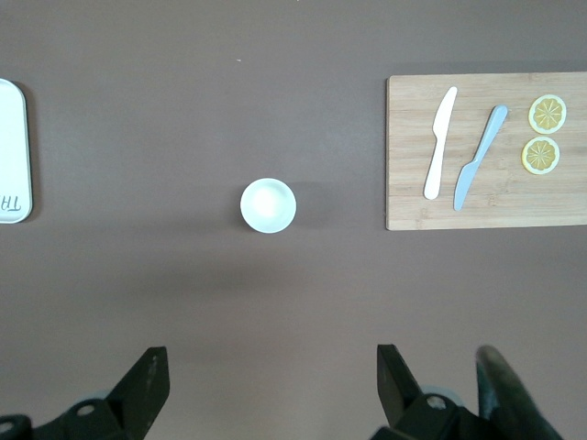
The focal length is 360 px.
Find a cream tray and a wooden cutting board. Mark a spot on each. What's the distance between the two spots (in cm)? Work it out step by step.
Cream tray: at (11, 156), depth ≈ 55.2 cm
Wooden cutting board: at (408, 156), depth ≈ 55.1 cm
Offset in the image plane ≈ 62.2 cm
Depth offset = 55.2 - 55.1 = 0.1 cm
Straight-line distance = √(offset in the image plane² + depth offset²) = √(62.2² + 0.1²) = 62.2 cm
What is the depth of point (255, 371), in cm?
60.8
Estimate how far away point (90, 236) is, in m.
0.572
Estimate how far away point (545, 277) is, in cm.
59.5
